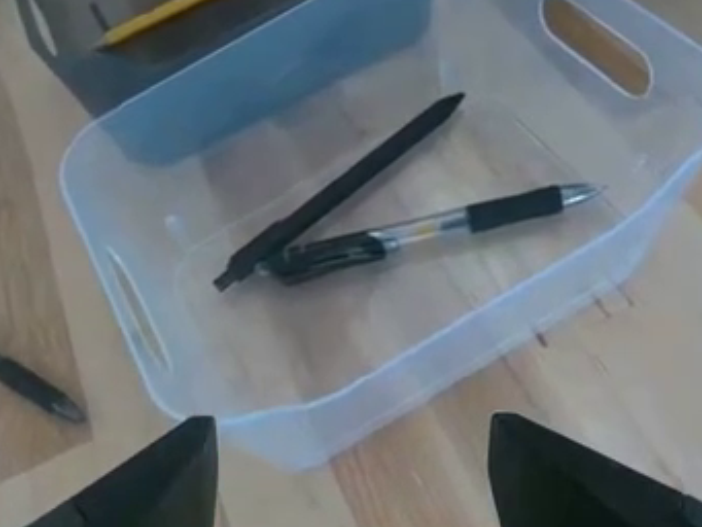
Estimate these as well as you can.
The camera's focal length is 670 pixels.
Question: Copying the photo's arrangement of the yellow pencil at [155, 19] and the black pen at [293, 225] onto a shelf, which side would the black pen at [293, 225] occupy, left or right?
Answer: right

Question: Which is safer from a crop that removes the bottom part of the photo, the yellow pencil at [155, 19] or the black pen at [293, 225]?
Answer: the yellow pencil

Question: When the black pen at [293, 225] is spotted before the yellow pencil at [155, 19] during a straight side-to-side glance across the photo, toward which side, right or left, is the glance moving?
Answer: left

